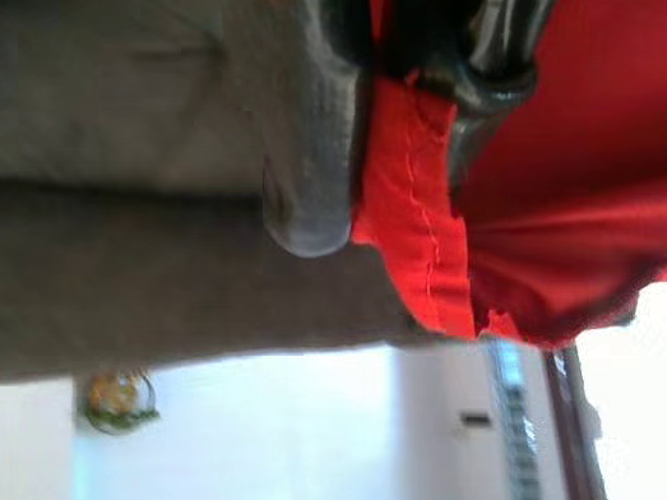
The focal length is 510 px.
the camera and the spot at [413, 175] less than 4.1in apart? Yes
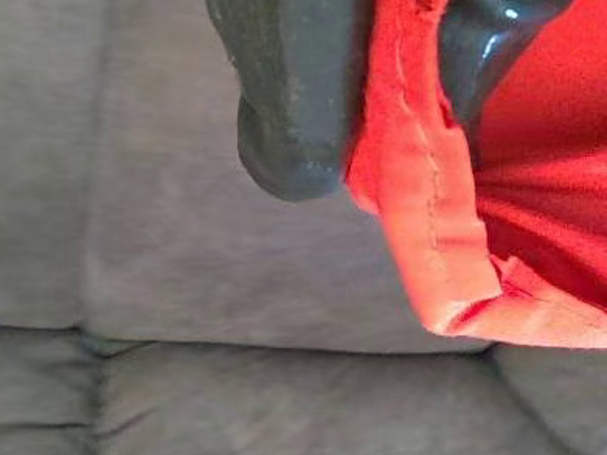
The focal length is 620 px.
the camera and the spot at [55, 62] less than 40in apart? Yes
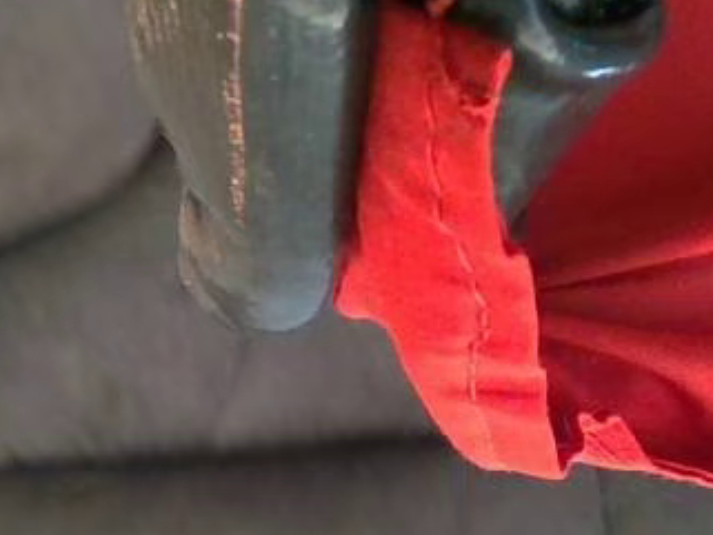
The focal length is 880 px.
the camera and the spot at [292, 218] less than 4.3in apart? Yes
